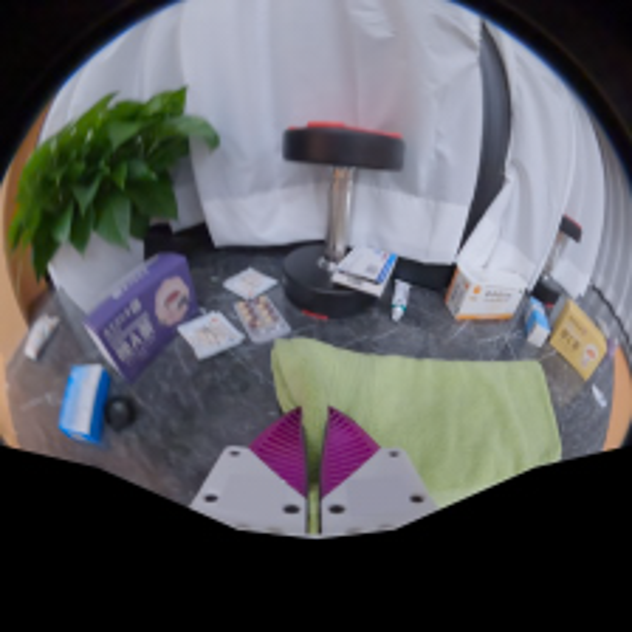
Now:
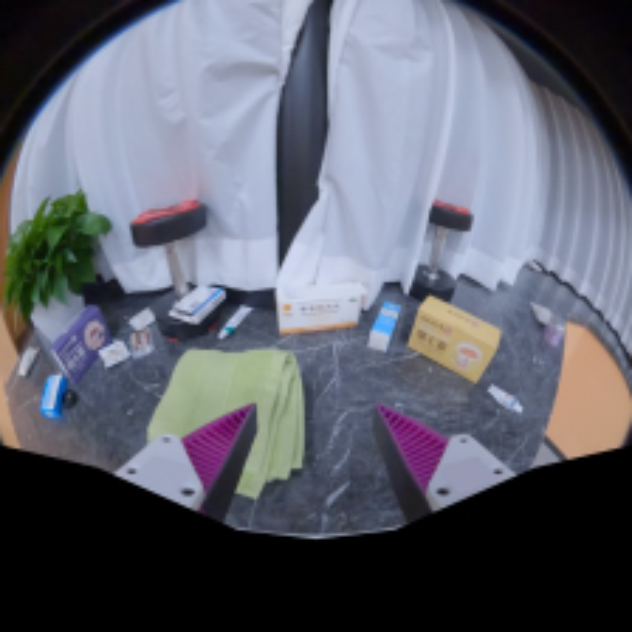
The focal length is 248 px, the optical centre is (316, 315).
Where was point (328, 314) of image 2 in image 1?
[501, 303]
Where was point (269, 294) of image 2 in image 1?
[440, 271]
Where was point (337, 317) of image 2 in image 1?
[504, 307]
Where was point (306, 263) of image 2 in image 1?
[485, 244]
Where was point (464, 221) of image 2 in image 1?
[577, 233]
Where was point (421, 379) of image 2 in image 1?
[564, 375]
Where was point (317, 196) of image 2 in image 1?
[504, 178]
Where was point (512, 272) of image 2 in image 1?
[584, 284]
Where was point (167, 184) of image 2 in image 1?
[333, 104]
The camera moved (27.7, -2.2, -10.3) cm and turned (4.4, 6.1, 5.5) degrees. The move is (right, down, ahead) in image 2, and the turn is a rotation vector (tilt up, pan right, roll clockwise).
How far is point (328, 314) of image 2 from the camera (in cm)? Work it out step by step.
Same point in image 1: (501, 303)
Lens distortion: too large to triangulate
Depth by eye ≈ 50.3 cm
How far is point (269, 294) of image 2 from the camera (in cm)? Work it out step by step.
Same point in image 1: (440, 271)
Lens distortion: too large to triangulate
Depth by eye ≈ 53.4 cm
